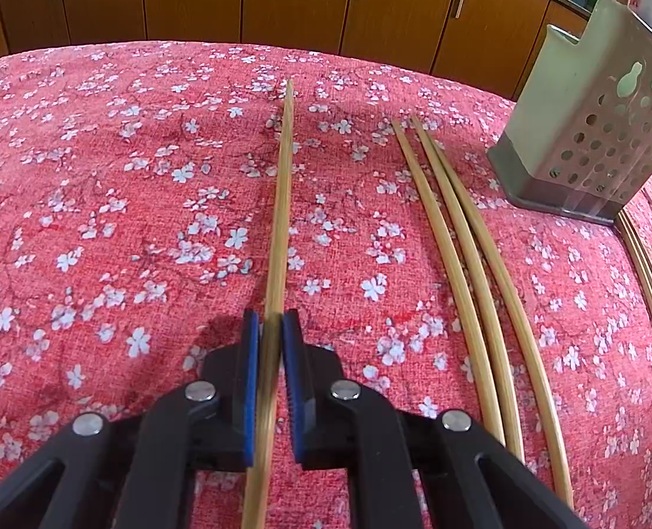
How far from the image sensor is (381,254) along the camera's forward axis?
15.8cm

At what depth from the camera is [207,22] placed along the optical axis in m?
1.047

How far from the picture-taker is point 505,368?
0.441 ft

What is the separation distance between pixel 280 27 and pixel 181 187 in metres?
1.248

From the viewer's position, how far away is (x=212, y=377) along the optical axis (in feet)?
0.278

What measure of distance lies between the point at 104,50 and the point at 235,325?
0.274 metres

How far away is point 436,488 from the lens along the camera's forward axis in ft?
0.211

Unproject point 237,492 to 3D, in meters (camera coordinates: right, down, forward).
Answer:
(-0.024, 0.072, 0.094)

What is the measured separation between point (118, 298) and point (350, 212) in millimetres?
109

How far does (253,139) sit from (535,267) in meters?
0.171

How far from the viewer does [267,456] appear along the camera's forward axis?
0.102m

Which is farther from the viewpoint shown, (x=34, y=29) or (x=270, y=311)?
(x=34, y=29)

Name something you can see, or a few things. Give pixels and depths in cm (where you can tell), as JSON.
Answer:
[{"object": "holder", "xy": [605, 115]}, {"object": "table", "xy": [33, 203], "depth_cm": 13.2}]

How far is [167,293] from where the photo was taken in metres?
0.126

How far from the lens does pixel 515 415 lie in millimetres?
122

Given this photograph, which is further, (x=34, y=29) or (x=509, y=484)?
(x=34, y=29)

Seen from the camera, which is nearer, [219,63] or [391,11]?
[219,63]

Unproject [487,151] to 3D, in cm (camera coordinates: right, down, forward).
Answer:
(11.8, -7.6, 23.2)
